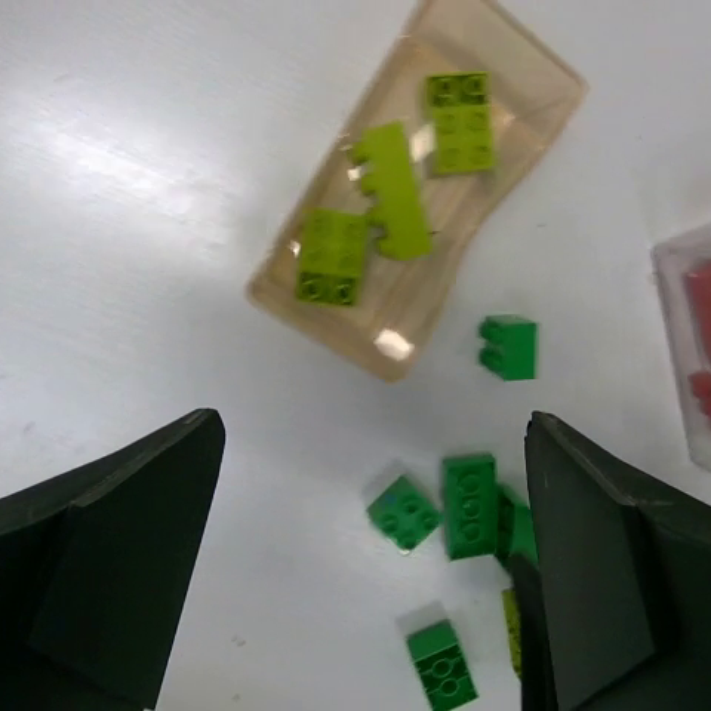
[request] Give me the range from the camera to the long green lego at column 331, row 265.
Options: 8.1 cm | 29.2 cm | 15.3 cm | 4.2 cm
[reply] 29.2 cm
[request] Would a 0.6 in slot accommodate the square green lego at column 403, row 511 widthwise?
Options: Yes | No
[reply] No
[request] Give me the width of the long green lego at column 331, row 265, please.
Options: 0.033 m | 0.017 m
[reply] 0.033 m
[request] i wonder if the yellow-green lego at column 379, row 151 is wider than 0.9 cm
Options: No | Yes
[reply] Yes
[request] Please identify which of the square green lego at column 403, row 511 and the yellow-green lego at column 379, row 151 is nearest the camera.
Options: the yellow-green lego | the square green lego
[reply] the yellow-green lego
